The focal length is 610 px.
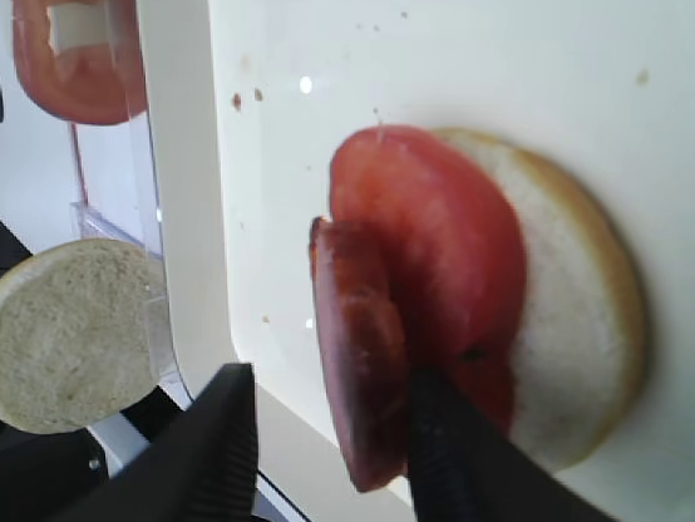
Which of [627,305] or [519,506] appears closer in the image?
[519,506]

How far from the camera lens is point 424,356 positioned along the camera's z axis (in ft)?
0.462

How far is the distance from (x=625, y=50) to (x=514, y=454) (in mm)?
77

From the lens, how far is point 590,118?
0.402 ft

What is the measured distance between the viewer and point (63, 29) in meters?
0.221

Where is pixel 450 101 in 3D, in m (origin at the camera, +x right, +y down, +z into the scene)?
(0.025, -0.039, 0.148)

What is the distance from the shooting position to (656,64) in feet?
0.364

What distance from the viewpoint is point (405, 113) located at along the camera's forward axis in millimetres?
160

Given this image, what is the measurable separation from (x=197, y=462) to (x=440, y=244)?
0.068 metres

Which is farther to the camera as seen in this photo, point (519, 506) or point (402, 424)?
point (402, 424)

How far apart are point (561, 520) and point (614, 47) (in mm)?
86

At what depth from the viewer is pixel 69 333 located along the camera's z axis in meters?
0.271

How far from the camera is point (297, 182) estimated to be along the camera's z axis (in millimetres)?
206

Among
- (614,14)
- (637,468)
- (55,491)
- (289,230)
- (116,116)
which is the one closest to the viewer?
(614,14)

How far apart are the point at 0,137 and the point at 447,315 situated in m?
0.541

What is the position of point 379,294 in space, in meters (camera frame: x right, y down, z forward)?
(0.007, 0.007, 0.129)

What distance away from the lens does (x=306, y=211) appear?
206mm

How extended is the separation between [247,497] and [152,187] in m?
0.170

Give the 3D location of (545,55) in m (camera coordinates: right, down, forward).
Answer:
(0.041, -0.042, 0.126)

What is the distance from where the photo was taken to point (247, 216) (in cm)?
23.8

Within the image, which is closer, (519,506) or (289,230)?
(519,506)

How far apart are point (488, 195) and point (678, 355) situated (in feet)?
0.156

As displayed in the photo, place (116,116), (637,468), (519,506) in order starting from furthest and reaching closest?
(116,116) → (637,468) → (519,506)
